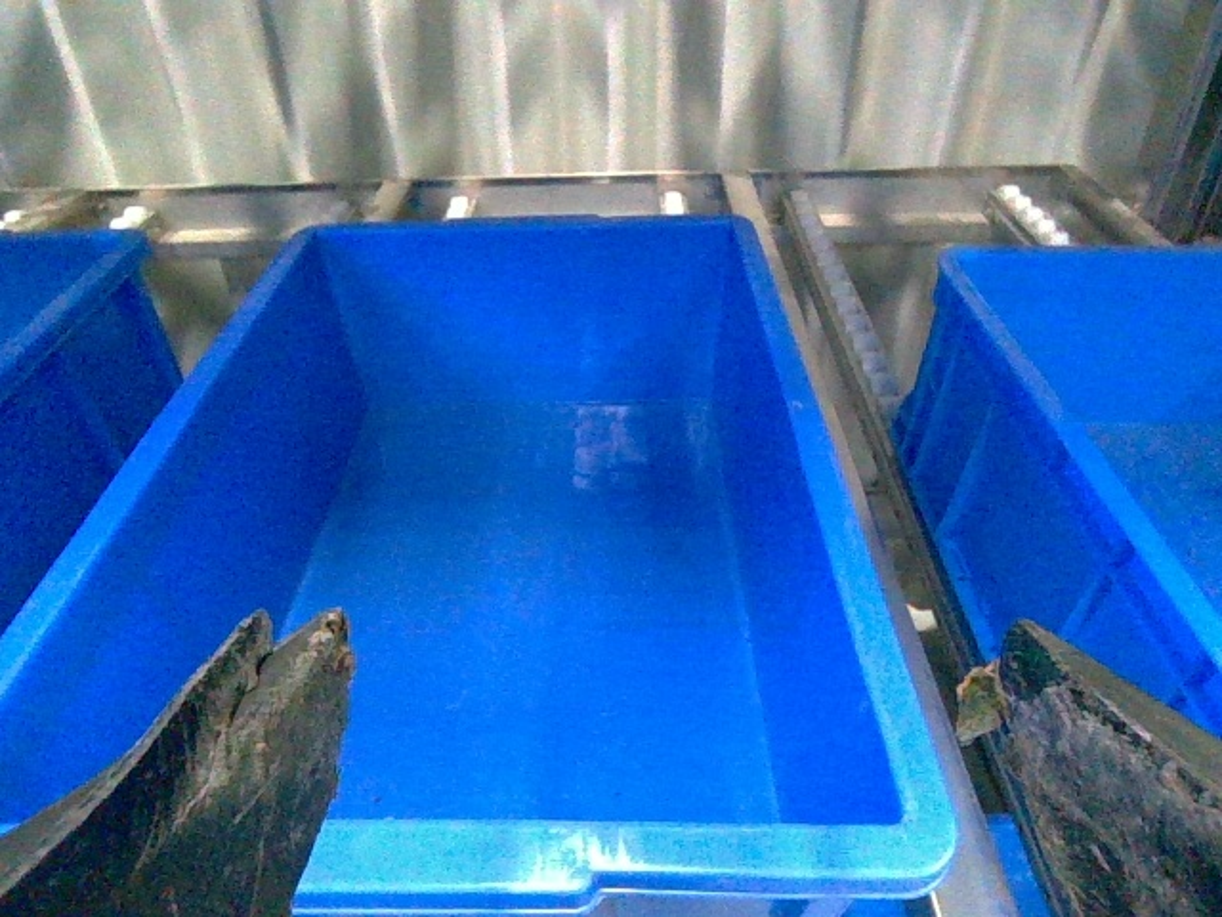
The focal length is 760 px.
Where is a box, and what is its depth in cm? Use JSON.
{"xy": [611, 849], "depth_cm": 22.7}
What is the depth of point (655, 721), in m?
0.456
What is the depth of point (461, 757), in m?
0.441
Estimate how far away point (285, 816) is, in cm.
8.5
